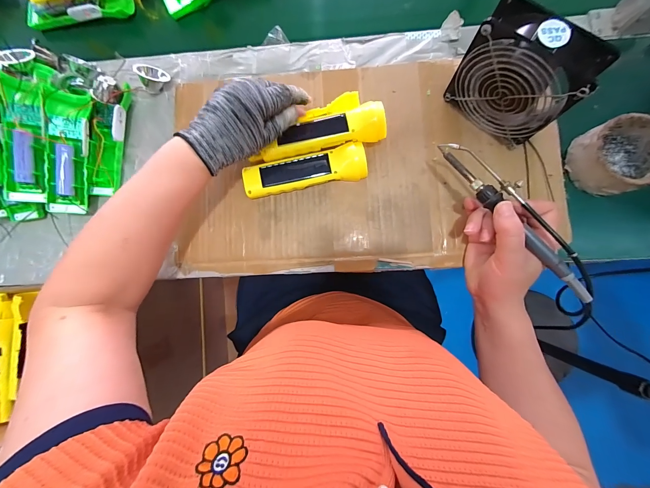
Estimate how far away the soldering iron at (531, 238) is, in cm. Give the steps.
Edges: (438, 146), (592, 298)
Physical size across the line of sight ≈ 22.6 cm
Size in pixels = sqrt((592 - 438)^2 + (298 - 146)^2) = 216 px
Focal length ≈ 280 px
Distance from the camera = focal length * physical size / size in pixels = 280 * 22.6 / 216 = 29.3 cm
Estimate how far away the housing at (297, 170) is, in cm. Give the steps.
Edges: (243, 187), (366, 158)
Physical size across the line of sight ≈ 16.9 cm
Size in pixels = sqrt((366 - 243)^2 + (187 - 158)^2) = 126 px
Distance from the camera = focal length * physical size / size in pixels = 280 * 16.9 / 126 = 37.6 cm
